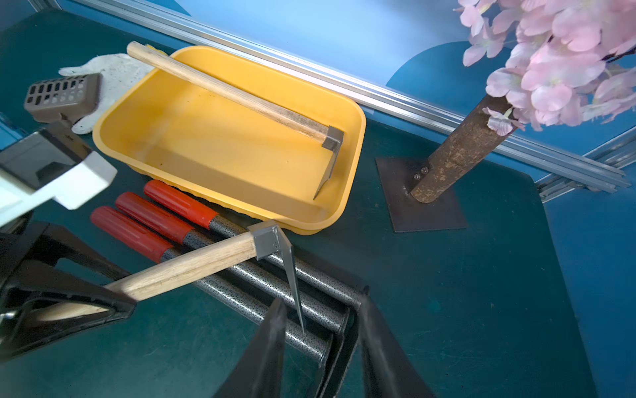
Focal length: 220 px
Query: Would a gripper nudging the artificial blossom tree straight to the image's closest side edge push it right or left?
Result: right
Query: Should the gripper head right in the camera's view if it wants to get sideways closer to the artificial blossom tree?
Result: yes
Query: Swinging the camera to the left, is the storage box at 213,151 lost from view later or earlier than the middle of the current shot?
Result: later
